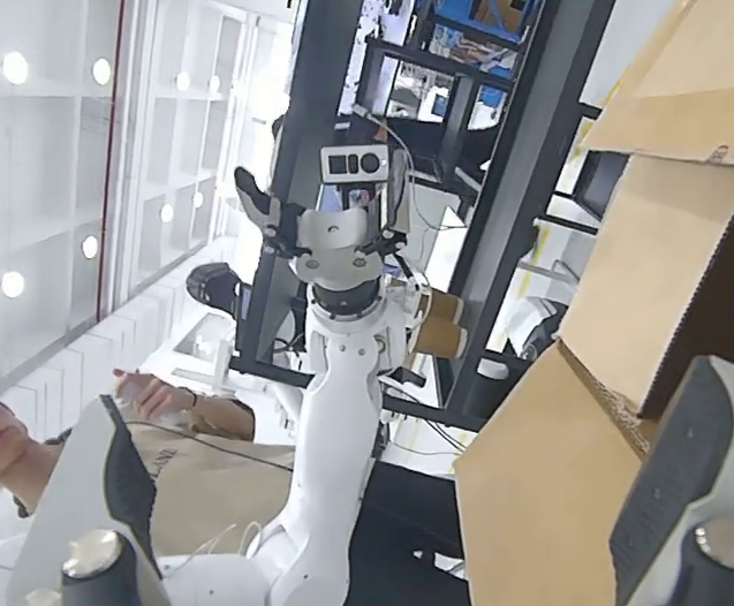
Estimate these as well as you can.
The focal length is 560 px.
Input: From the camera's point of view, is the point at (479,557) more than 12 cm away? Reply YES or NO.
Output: YES
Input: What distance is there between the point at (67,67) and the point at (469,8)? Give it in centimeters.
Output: approx 367.9 cm
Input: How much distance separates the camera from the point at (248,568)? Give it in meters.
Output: 0.613 m, roughly.
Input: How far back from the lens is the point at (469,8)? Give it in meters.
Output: 2.833 m or so.
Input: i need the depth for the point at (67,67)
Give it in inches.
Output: Somewhere near 193.1 in.
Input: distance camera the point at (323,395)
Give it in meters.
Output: 0.559 m.
